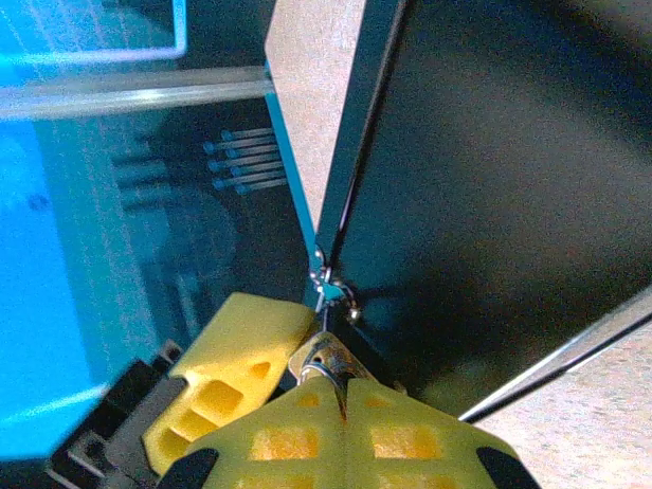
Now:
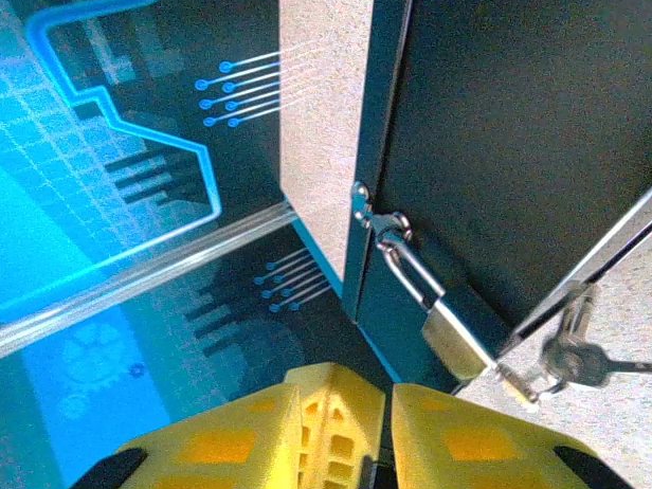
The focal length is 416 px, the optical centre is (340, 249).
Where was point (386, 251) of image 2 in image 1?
moved
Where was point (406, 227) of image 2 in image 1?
moved
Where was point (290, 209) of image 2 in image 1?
[268, 78]
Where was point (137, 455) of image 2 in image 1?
on the gripper
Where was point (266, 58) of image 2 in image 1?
out of view
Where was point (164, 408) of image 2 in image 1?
[62, 253]
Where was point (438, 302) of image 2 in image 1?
moved
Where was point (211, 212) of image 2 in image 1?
[173, 45]
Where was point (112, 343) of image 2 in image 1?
[13, 162]
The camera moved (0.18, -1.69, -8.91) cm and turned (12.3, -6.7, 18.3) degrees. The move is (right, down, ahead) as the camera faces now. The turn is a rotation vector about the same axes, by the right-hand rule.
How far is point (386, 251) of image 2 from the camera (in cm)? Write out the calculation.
Match in image 1: it moved, so can't triangulate
Estimated depth: about 16.2 cm
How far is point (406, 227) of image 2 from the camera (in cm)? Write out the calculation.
Match in image 1: it moved, so can't triangulate
Estimated depth: about 15.6 cm
